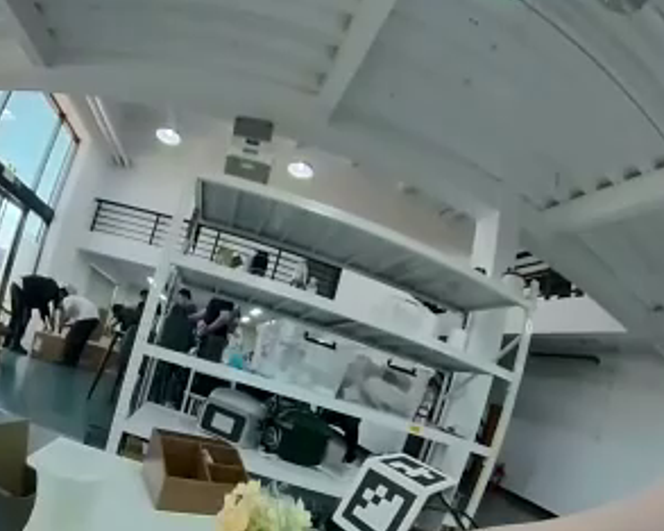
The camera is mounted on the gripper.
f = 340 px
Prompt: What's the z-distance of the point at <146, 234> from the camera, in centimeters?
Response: Roughly 662.9 centimeters

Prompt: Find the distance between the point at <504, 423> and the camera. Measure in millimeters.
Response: Roughly 1805 millimeters

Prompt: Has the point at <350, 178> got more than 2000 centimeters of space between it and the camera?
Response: No

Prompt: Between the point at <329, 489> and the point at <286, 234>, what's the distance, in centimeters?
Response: Roughly 138.6 centimeters

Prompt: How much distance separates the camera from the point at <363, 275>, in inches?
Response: Roughly 95.4 inches

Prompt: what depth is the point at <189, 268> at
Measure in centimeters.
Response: Roughly 141.7 centimeters

